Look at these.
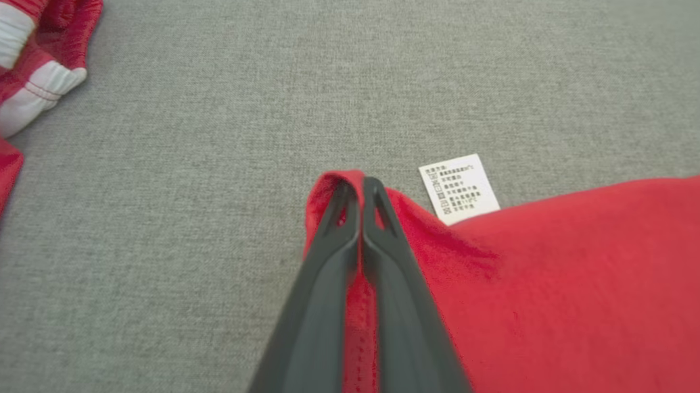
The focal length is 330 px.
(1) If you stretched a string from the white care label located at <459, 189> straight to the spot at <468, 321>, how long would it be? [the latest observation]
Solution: approximately 47mm
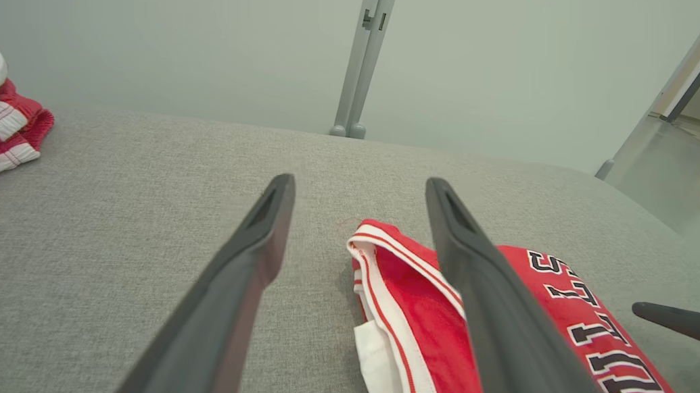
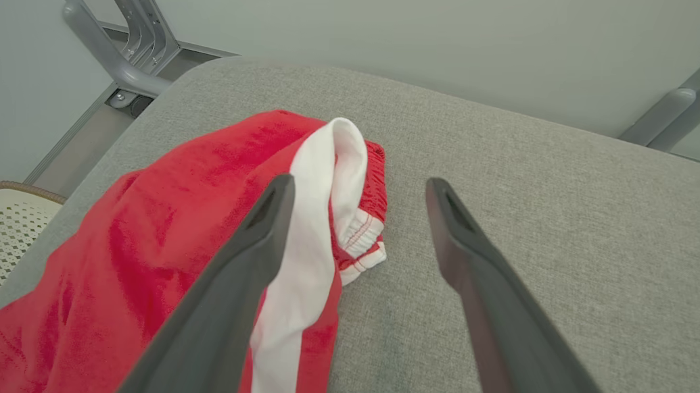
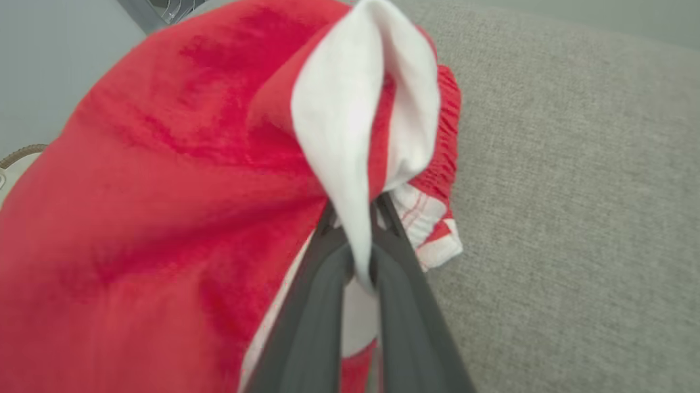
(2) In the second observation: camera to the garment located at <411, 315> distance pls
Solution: approximately 211mm
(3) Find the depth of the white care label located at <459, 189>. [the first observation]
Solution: approximately 129mm
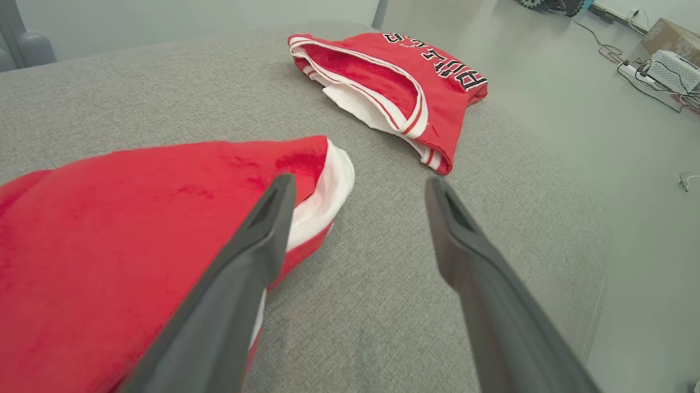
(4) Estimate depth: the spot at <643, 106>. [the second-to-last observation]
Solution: approximately 119mm
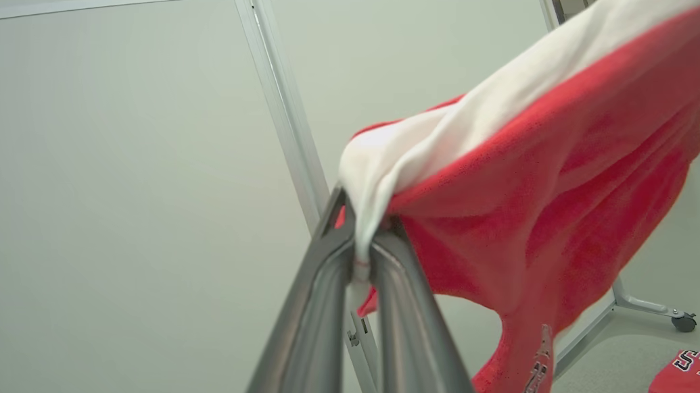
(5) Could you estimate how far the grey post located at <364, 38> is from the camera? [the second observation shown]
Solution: approximately 651mm
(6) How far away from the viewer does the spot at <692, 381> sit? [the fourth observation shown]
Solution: approximately 86mm
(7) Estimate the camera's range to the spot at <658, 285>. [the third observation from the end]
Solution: approximately 96mm
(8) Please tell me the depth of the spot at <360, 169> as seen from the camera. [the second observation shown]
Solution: approximately 376mm
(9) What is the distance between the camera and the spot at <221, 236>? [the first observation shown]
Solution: approximately 123mm
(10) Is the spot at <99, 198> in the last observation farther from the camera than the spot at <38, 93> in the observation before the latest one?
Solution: yes
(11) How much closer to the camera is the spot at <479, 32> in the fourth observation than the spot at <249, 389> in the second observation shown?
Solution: 34mm
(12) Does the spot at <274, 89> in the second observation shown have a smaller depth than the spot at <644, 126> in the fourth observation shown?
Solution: no
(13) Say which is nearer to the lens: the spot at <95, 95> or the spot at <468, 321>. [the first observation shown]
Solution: the spot at <468, 321>
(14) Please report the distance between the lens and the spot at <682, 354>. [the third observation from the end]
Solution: approximately 89mm
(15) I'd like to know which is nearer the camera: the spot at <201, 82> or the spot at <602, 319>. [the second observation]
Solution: the spot at <602, 319>
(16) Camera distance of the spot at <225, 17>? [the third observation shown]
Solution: approximately 584mm
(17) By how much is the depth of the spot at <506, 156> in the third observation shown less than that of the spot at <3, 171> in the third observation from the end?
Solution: 218mm
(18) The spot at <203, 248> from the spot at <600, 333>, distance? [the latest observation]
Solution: approximately 1273mm
